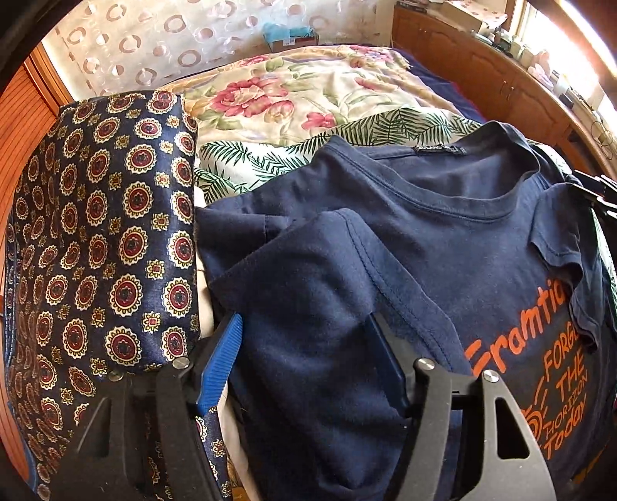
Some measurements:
farther from lens, the surface at (x=382, y=428) or the surface at (x=480, y=276)	The surface at (x=480, y=276).
farther from lens, the surface at (x=470, y=335) or the navy T-shirt at (x=444, y=216)	The navy T-shirt at (x=444, y=216).
farther from lens, the surface at (x=213, y=343) or the surface at (x=446, y=283)	The surface at (x=446, y=283).
farther from lens, the surface at (x=267, y=173) or the surface at (x=469, y=219)	The surface at (x=267, y=173).
the surface at (x=480, y=276)–the navy T-shirt at (x=444, y=216) distance	2 inches.
point-to-point distance the surface at (x=470, y=335)–the surface at (x=267, y=173)	15 inches.
the surface at (x=213, y=343) ↔ the surface at (x=446, y=283) distance	5 inches.
